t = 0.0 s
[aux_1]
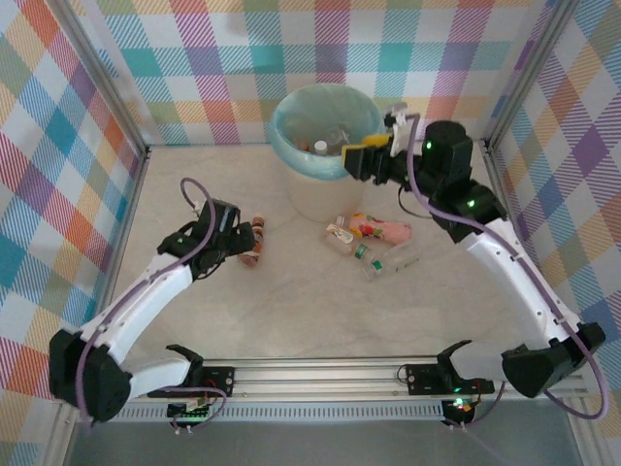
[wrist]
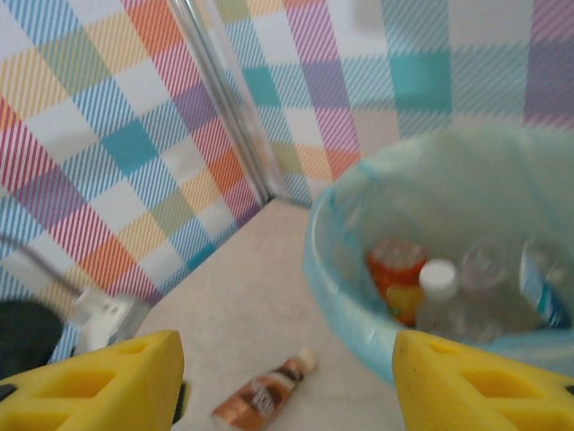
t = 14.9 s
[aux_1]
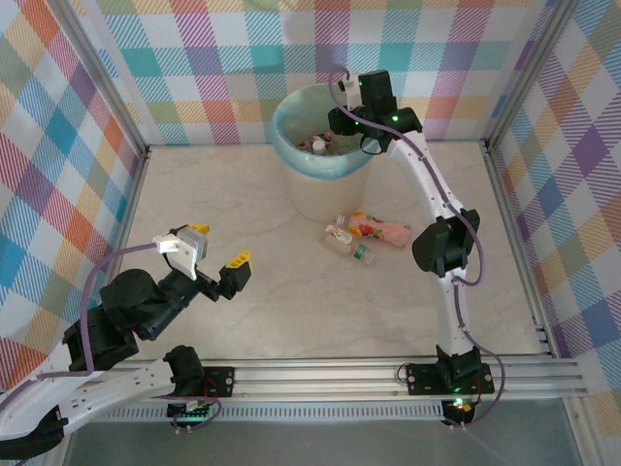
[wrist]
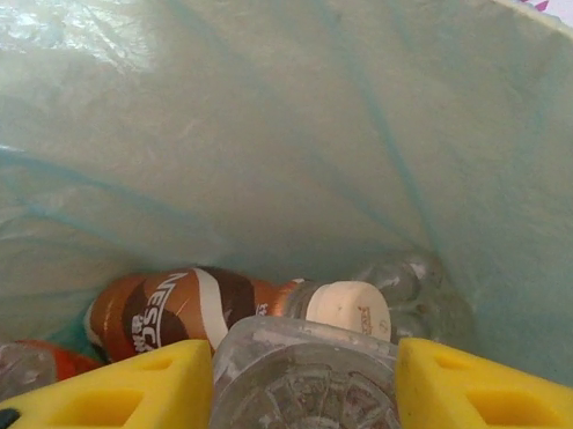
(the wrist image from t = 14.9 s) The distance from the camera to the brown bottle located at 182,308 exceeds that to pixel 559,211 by 2.8 in.
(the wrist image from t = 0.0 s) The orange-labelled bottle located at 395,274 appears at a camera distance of 14.7 in.
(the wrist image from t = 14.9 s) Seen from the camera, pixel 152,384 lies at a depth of 2.8 in.
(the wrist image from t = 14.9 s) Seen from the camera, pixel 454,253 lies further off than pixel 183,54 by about 1.4 in.
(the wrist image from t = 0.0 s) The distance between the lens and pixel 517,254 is 11.2 in.
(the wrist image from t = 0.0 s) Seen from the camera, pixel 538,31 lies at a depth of 14.7 in.
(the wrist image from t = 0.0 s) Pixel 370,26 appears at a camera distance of 19.5 in.
